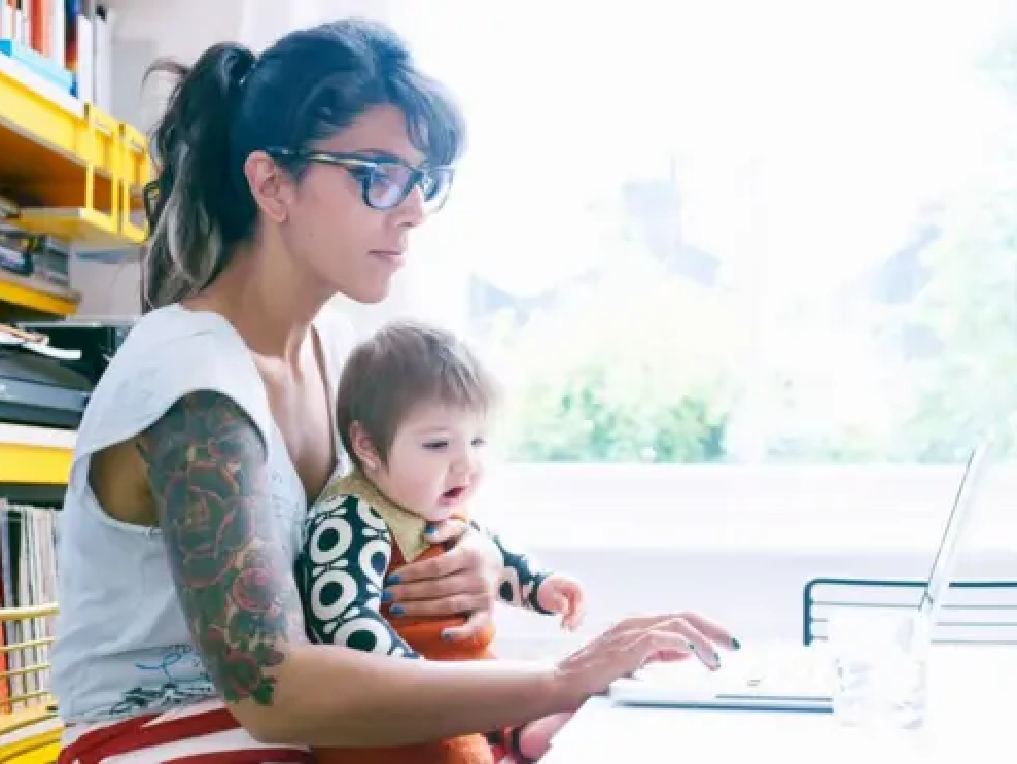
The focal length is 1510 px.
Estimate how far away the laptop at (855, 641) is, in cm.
129.2
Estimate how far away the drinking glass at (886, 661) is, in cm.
118.8
